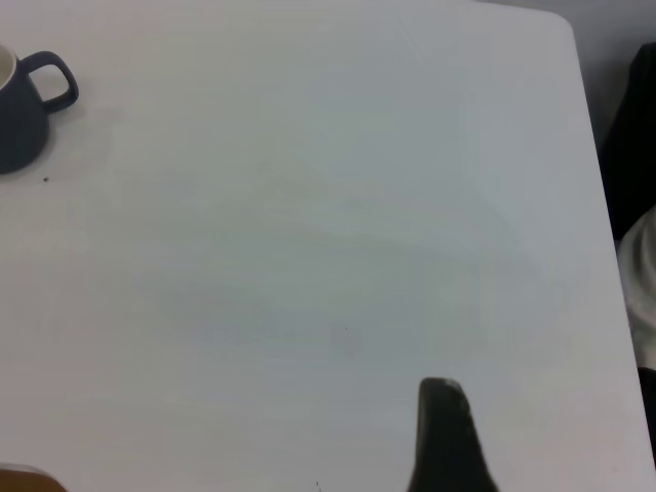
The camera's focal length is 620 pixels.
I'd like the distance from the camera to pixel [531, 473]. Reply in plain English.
In camera coordinates, pixel [531, 473] has a depth of 18.4 inches.
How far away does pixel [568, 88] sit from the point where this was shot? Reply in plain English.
The camera is separated from pixel [568, 88] by 26.8 inches.
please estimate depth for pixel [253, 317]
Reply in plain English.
Relative to the camera, pixel [253, 317] sits at a depth of 20.3 inches.
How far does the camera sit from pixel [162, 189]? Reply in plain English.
Pixel [162, 189] has a depth from the camera of 22.6 inches.
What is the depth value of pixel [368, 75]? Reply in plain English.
The range from the camera to pixel [368, 75] is 26.3 inches.
